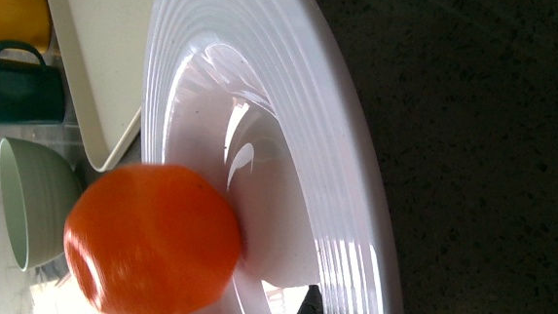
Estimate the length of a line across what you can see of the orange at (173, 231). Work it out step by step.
Physical size ~ 6.4 cm
Edges: (75, 276), (229, 206)
Size in the image = sqrt((229 - 75)**2 + (276 - 206)**2) = 169 px
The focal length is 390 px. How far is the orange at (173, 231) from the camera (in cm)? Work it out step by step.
Depth = focal length * physical size / size in the image = 390 * 6.4 / 169 = 14.8 cm
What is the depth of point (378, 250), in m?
0.058
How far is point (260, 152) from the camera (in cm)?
14.8
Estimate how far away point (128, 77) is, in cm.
28.0
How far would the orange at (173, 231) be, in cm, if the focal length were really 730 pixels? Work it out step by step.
Depth = focal length * physical size / size in the image = 730 * 6.4 / 169 = 27.6 cm
